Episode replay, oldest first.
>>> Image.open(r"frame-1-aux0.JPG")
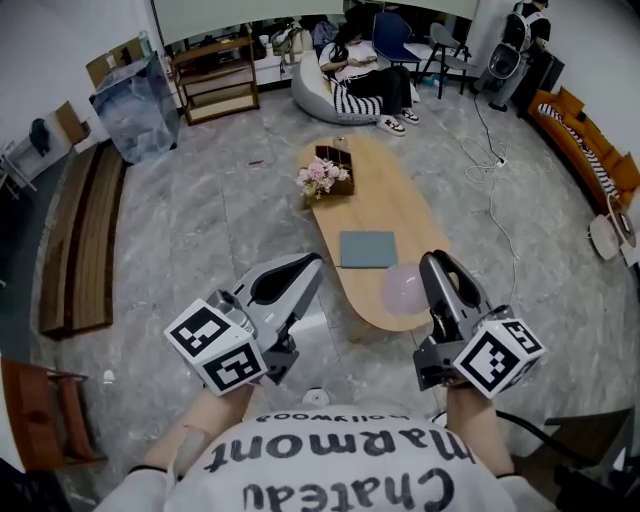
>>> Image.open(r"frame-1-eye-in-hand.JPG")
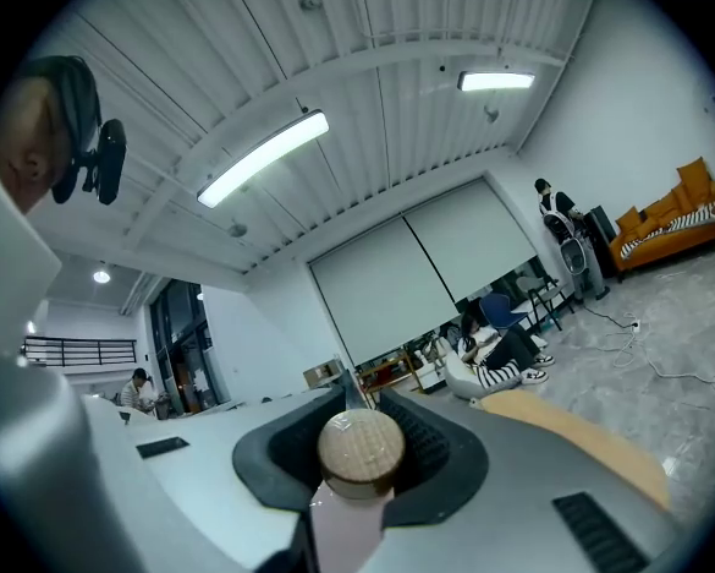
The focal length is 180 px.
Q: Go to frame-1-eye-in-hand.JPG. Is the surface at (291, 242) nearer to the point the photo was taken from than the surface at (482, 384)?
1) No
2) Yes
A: 1
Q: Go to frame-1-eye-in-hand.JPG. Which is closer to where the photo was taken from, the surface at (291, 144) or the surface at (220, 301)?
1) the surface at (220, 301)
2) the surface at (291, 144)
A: 2
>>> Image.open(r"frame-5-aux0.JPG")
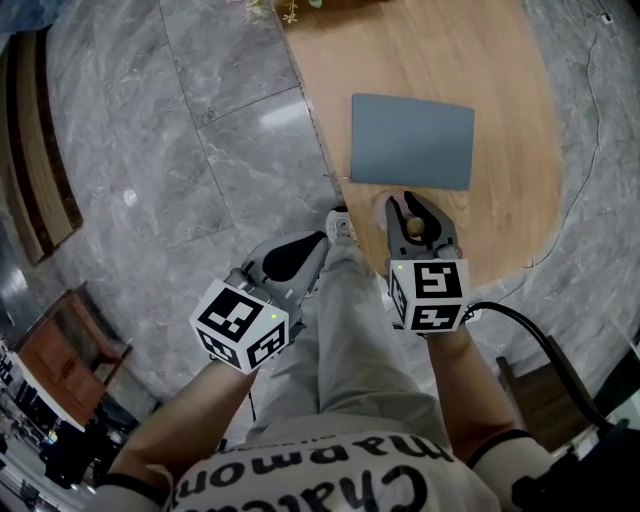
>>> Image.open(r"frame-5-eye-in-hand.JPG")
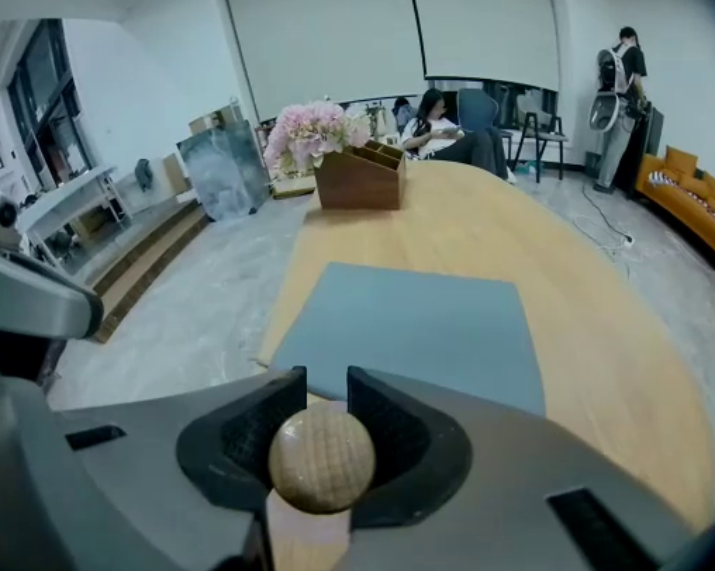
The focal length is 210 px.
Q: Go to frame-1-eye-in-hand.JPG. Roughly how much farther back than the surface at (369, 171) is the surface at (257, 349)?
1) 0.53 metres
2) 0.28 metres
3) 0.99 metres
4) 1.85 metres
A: 1
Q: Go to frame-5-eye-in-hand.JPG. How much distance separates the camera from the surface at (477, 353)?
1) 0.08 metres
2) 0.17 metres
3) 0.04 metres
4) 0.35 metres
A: 2
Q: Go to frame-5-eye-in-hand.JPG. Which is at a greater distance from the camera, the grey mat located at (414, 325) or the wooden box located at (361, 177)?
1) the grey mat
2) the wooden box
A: 2
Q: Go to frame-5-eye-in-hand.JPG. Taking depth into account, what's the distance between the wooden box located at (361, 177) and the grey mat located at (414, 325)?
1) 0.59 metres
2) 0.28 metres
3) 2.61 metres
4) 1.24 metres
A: 2
